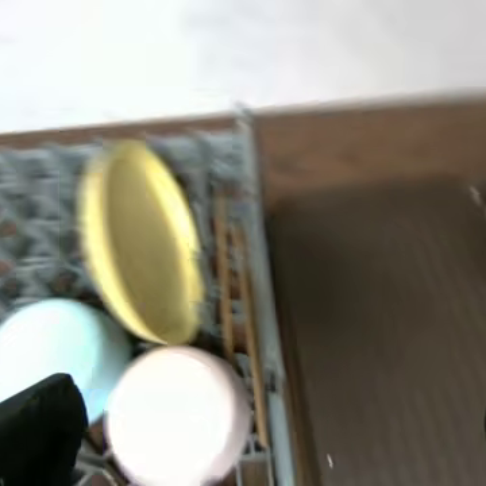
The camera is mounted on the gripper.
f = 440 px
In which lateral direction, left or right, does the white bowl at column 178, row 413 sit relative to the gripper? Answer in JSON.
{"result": "left"}

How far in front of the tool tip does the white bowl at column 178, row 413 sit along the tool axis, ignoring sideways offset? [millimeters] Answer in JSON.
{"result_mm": 170}

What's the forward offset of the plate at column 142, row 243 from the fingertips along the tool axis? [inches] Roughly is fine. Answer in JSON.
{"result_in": 12}

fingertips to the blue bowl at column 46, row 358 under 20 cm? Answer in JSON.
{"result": false}

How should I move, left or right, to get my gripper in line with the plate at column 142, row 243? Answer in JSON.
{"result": "left"}

